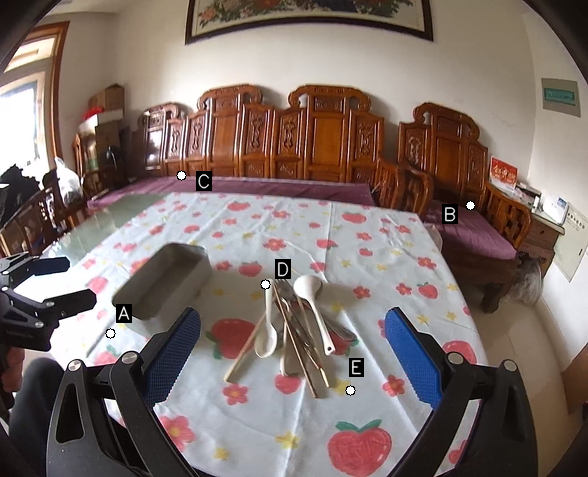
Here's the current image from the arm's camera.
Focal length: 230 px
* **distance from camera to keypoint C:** 155.4 cm
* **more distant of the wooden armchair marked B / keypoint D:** The wooden armchair marked B
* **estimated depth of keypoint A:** 29.0 cm
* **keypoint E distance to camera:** 25.3 cm
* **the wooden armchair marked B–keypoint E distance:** 153.1 cm
